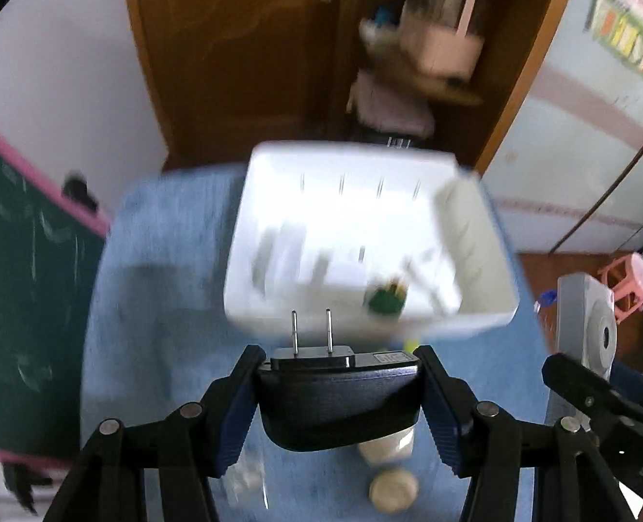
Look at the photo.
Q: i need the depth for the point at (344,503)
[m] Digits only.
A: 0.241
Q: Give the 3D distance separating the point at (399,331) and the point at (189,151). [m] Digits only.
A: 1.488
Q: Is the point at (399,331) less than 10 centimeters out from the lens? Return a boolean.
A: False
